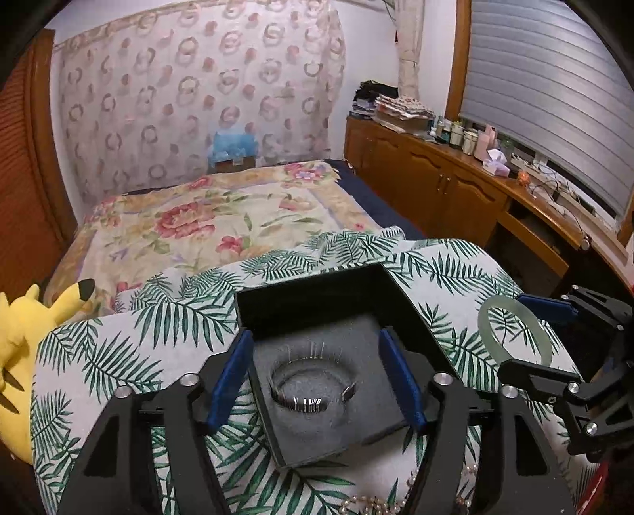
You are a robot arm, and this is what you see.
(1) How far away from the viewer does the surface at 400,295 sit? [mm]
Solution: 189 millimetres
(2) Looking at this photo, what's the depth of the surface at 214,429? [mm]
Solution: 61 millimetres
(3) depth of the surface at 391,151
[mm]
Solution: 1515 millimetres
